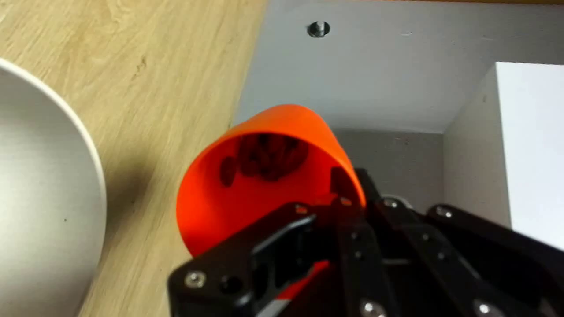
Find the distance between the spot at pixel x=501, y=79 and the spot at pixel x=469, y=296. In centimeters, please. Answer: Roughly 58.4 cm.
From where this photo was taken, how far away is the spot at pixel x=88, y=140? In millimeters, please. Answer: Looks like 155 mm.
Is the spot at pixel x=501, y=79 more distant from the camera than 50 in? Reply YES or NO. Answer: NO
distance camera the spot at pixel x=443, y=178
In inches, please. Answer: Its depth is about 30.8 in.
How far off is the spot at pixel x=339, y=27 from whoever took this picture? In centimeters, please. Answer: 98.0 cm or so.
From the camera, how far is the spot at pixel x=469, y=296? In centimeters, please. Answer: Close to 7.3 cm.
